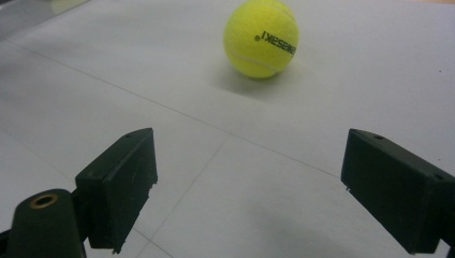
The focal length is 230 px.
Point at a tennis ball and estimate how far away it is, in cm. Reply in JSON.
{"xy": [261, 31], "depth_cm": 18.0}
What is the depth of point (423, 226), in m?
0.064
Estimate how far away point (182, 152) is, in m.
0.177
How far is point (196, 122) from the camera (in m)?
0.197
